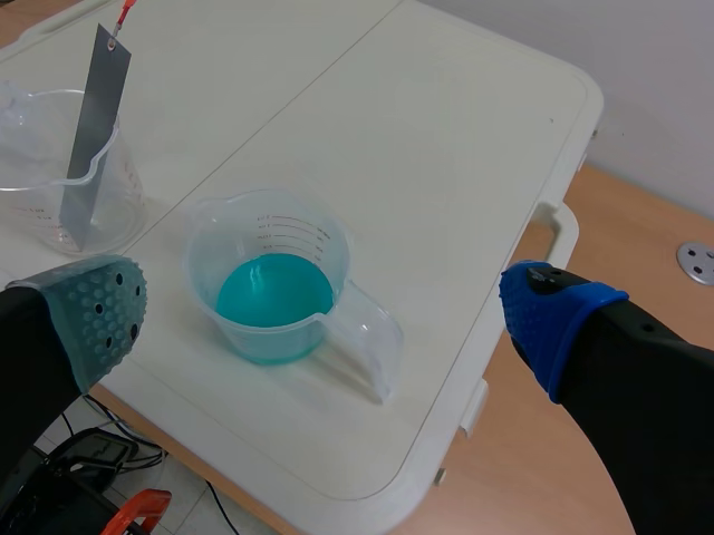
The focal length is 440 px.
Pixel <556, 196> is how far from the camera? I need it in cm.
Its depth is about 43 centimetres.
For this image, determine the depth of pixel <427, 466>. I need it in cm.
Pixel <427, 466> sits about 29 centimetres away.
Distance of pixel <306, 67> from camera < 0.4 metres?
nope
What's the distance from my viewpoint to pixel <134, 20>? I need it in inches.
Roughly 19 inches.
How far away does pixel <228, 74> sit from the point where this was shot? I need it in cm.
Depth: 45 centimetres.
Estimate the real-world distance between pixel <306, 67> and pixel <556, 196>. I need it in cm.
Straight line: 30 centimetres.
